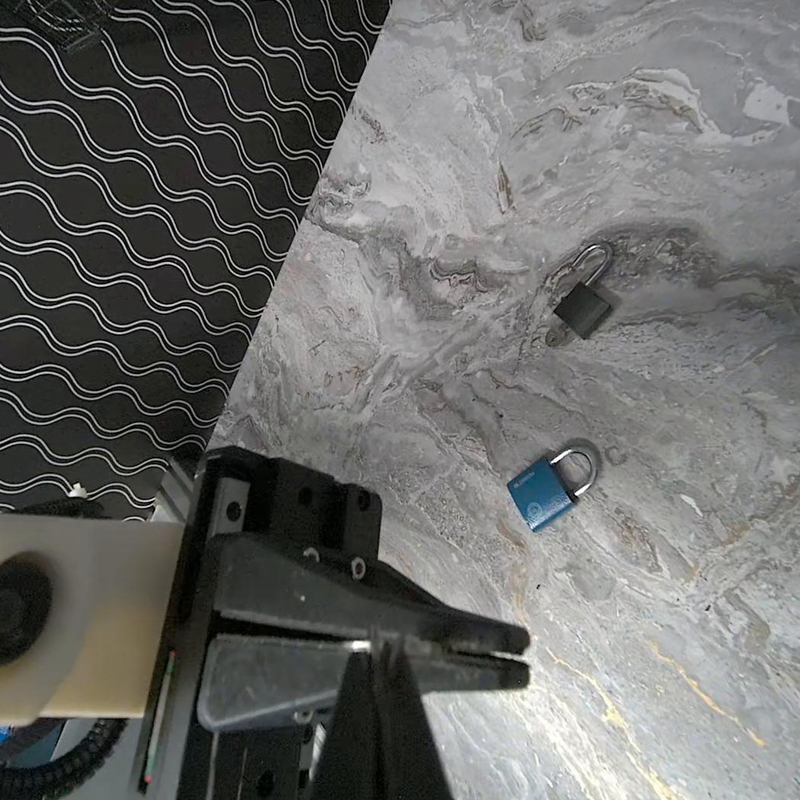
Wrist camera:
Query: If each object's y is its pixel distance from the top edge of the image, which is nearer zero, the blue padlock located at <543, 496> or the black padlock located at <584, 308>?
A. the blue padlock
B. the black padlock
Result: B
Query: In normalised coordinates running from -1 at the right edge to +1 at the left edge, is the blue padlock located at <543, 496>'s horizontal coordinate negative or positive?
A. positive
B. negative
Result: B
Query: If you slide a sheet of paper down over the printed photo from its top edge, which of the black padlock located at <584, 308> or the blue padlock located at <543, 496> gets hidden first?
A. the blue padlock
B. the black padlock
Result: B
